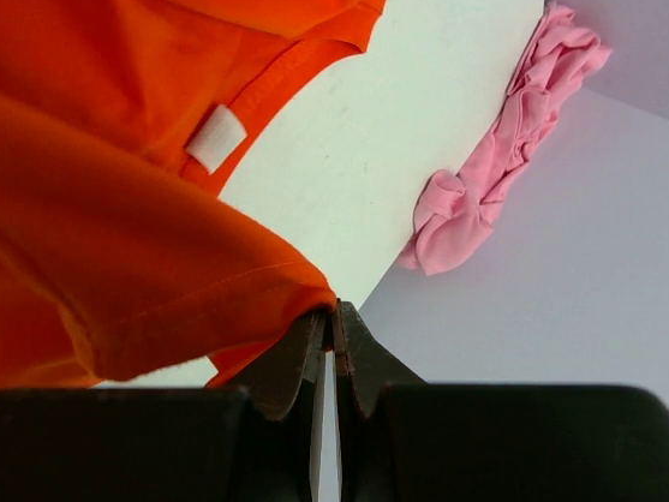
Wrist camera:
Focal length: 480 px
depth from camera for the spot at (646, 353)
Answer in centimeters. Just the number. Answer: 47.2
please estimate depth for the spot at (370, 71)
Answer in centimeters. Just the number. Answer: 28.6
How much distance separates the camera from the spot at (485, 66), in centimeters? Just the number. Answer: 41.6
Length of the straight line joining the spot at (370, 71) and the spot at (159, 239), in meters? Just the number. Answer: 0.197
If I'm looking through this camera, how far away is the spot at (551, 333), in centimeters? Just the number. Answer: 50.5
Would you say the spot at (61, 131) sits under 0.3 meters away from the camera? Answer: Yes
